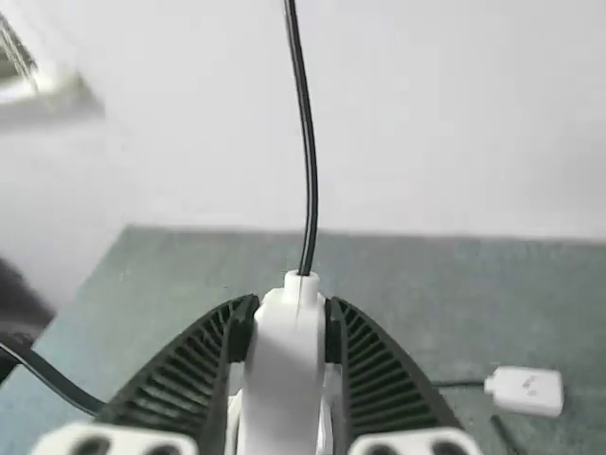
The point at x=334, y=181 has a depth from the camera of fifty-two centimetres.
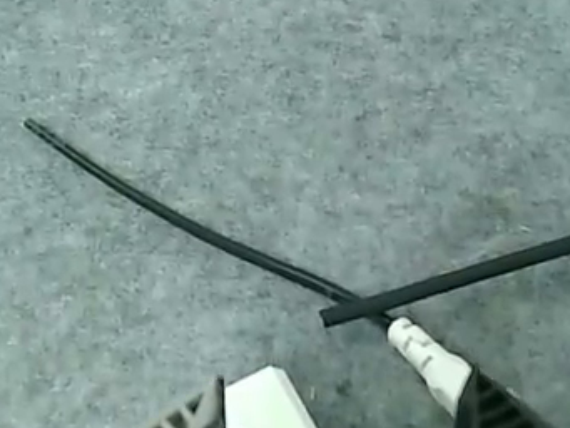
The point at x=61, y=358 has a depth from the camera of twenty centimetres.
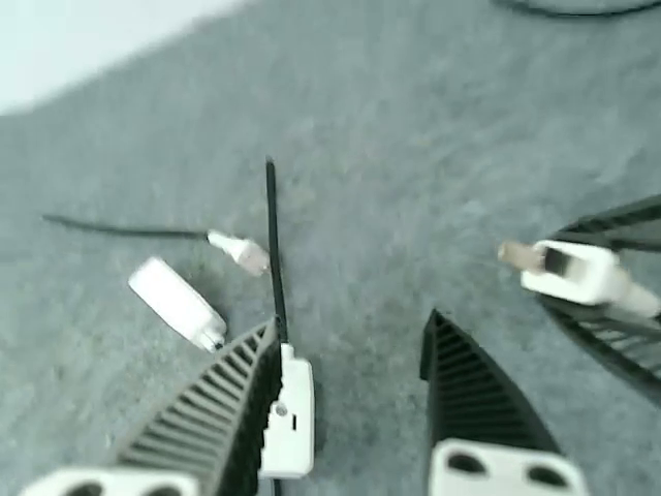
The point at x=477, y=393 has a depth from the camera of nine centimetres.
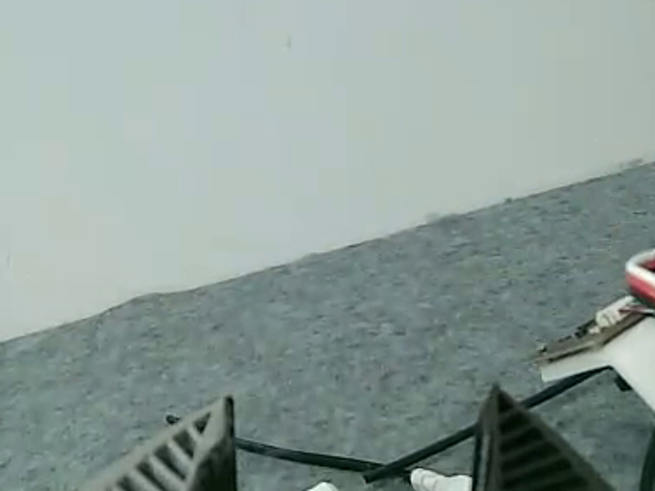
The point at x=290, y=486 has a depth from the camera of thirty-one centimetres.
